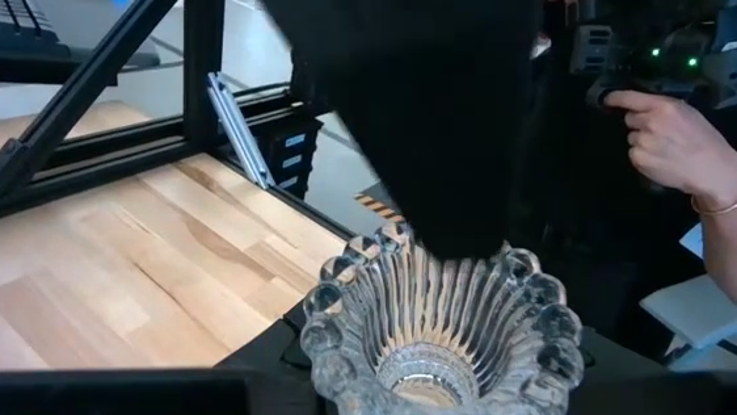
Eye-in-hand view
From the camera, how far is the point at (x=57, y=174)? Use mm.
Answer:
431 mm
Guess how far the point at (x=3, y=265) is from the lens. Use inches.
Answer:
13.7 in
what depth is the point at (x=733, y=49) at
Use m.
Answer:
0.322 m
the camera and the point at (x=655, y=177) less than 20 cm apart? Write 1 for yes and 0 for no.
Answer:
0
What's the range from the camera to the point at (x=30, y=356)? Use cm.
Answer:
29.5 cm
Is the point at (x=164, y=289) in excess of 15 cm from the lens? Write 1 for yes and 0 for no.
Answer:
1
